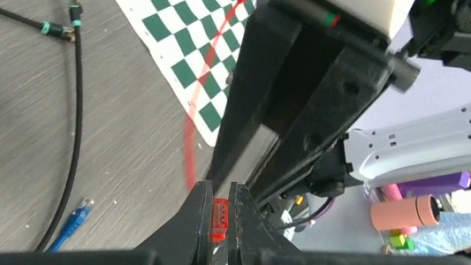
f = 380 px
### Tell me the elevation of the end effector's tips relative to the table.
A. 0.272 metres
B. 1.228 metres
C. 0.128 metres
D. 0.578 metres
A

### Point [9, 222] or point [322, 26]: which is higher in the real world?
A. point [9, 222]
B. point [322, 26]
B

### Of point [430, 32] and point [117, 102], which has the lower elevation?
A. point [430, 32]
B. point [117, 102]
B

